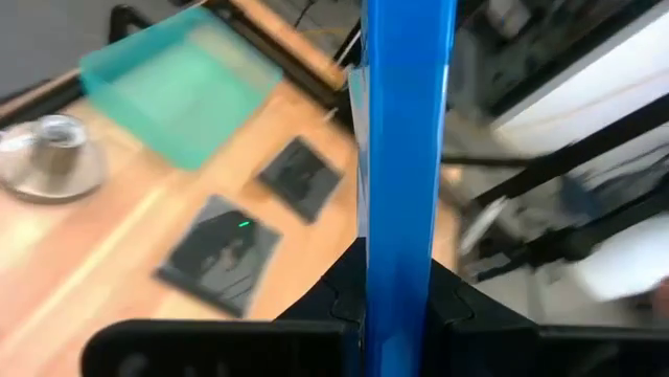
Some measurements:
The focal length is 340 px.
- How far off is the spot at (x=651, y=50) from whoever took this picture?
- 253.0 cm
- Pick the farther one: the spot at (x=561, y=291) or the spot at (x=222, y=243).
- the spot at (x=561, y=291)
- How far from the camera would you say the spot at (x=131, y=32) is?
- 55.4 cm
